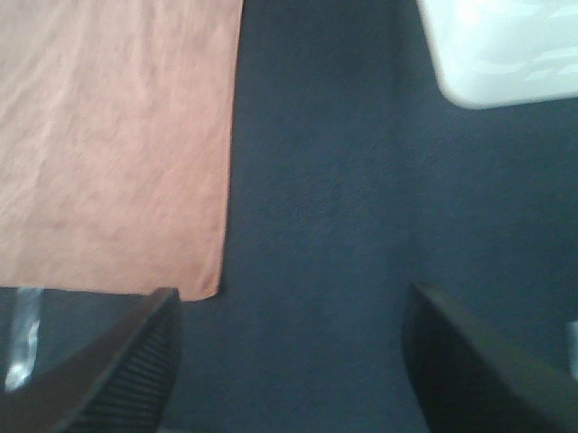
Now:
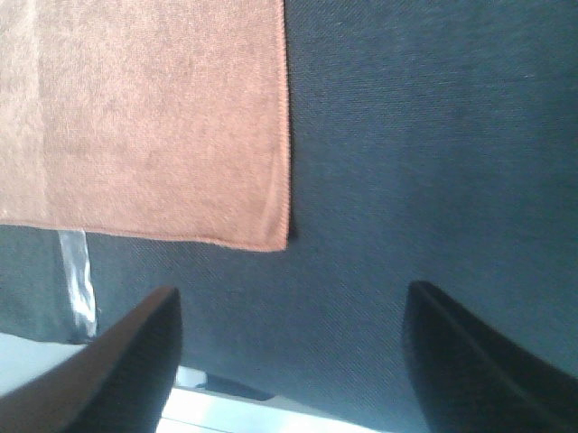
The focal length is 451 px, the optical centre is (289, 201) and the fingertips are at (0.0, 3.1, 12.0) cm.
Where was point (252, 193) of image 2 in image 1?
[192, 260]
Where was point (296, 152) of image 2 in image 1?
[230, 231]
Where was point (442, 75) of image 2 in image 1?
[322, 190]
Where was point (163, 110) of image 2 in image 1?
[134, 201]
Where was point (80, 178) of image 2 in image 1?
[52, 246]
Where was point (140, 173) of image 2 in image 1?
[105, 244]
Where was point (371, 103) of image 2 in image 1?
[280, 203]
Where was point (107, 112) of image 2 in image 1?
[89, 200]
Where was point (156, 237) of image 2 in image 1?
[109, 292]
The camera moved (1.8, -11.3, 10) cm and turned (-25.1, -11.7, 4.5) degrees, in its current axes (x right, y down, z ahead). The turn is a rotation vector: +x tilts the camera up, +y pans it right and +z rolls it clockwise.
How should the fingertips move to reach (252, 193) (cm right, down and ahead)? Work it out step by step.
In image 1: (192, 260)
Lens distortion: small
Without the rotation = (192, 260) rotated by (25.1, 11.7, -4.5) degrees = (282, 62)
Disparity in y = 62 - 193 = -131 px
Pixels from centre = 62 - 201 = -139 px
Depth = (focal length · move down - pixels from centre · move ahead) / disparity = (451 · (-11.3) - (-139) · 10) / (-131) = (-5096.3 - (-1390)) / (-131) = -3706.3 / (-131) = 28.3 cm
Right of the camera = (x - centre x) · depth / focal length = (252 - 289) · 28.3 / 451 = -2.3 cm
Down from the camera = (y - centre y) · depth / focal length = (193 - 201) · 28.3 / 451 = -0.5 cm
Offset = (right, down, depth) - fingertips = (-2.3, -0.5, 28.3) - (0.0, 3.1, 12.0) = (-2.3, -3.6, 16.3) cm
Between the fingers? no
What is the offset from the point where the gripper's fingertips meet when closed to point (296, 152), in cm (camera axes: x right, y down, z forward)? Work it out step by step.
In image 1: (230, 231)
Lens distortion: small
Without the rotation = (230, 231) rotated by (25.1, 11.7, -4.5) degrees = (318, 26)
Disparity in y = 26 - 152 = -126 px
Pixels from centre = 26 - 201 = -175 px
Depth = (focal length · move down - pixels from centre · move ahead) / disparity = (451 · (-11.3) - (-175) · 10) / (-126) = (-5096.3 - (-1750)) / (-126) = -3346.3 / (-126) = 26.6 cm
Right of the camera = (x - centre x) · depth / focal length = (296 - 289) · 26.6 / 451 = 0.4 cm
Down from the camera = (y - centre y) · depth / focal length = (152 - 201) · 26.6 / 451 = -2.9 cm
Offset = (right, down, depth) - fingertips = (0.4, -2.9, 26.6) - (0.0, 3.1, 12.0) = (0.4, -6.0, 14.6) cm
Between the fingers? no
